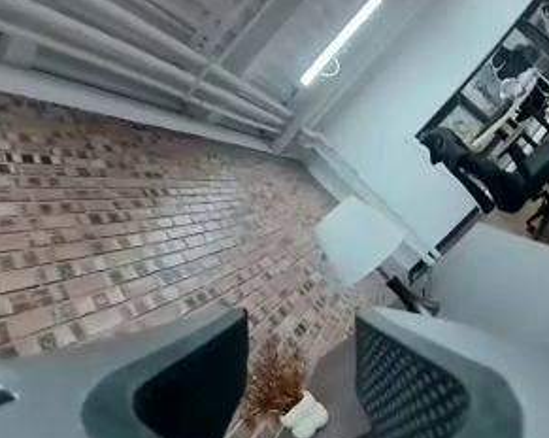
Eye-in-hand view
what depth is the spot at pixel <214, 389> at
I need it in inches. 3.8
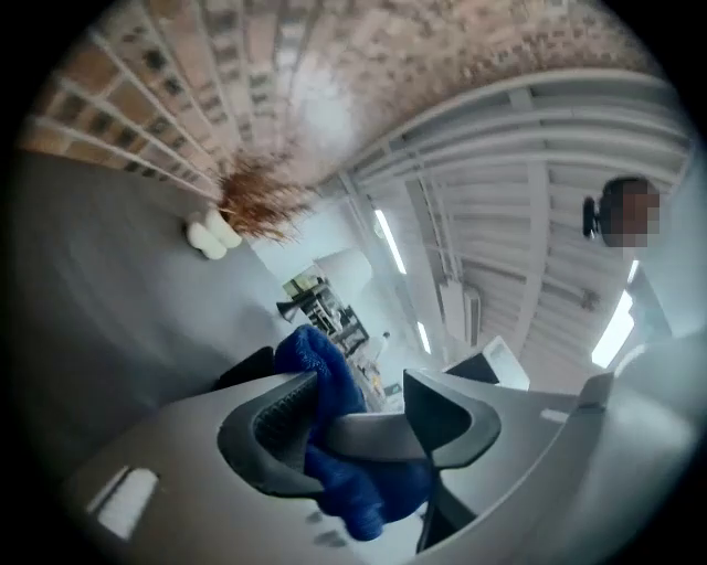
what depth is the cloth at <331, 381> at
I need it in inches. 3.6
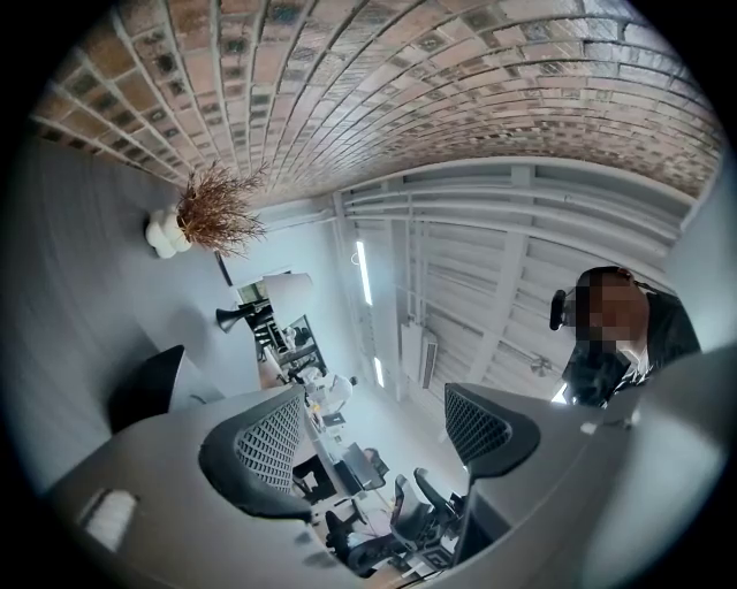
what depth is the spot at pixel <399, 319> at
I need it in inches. 124.0
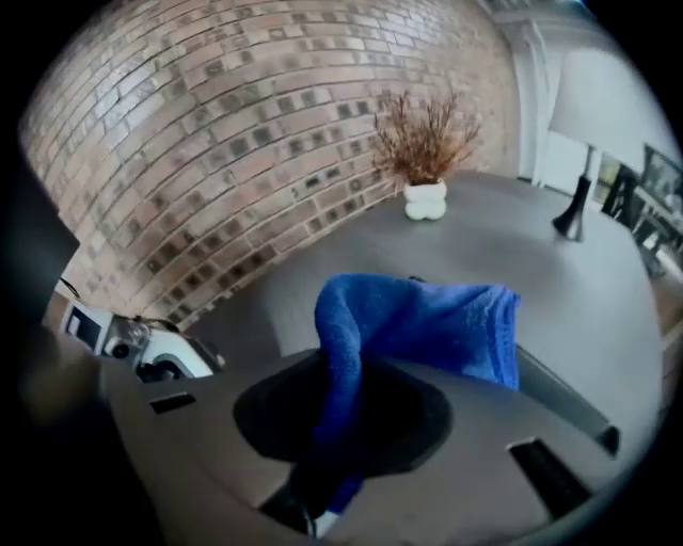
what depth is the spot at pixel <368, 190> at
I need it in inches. 22.3
